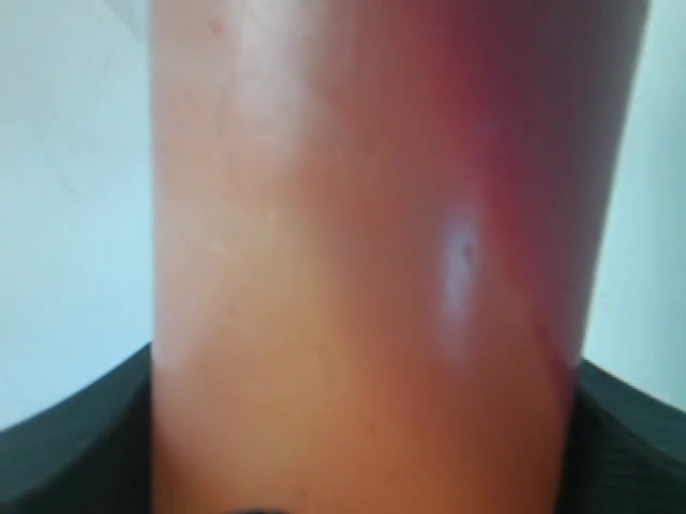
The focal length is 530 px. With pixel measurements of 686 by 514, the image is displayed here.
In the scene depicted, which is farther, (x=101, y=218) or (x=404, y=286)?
(x=101, y=218)

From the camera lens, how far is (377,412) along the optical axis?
0.071m

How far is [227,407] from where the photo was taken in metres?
0.075

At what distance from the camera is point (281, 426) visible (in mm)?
73

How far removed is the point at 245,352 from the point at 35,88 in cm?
22.8

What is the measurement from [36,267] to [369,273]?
0.808ft

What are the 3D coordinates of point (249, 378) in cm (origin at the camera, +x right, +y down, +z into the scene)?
(-1.3, 2.0, 7.3)

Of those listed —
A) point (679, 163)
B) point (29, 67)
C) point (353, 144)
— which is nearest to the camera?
point (353, 144)

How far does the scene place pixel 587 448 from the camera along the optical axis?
0.082 m

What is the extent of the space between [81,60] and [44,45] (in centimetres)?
1.6

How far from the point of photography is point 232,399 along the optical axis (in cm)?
7.4

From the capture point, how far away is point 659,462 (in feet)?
0.225

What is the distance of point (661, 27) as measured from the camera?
15.9 centimetres

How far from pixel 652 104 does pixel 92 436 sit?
18.1 centimetres

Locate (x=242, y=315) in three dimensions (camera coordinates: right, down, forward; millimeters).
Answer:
(-13, 11, 71)

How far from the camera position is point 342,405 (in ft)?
0.232

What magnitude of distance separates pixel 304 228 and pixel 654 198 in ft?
0.546

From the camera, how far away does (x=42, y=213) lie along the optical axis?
0.839 ft

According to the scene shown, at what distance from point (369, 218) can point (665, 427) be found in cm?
5.2

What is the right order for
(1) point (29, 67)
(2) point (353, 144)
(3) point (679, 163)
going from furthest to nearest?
(1) point (29, 67) > (3) point (679, 163) > (2) point (353, 144)

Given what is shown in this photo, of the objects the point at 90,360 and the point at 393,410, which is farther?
the point at 90,360

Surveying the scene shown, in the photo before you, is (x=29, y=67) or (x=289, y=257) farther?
(x=29, y=67)

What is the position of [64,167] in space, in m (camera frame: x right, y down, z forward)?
(-0.133, -0.031, 0.256)
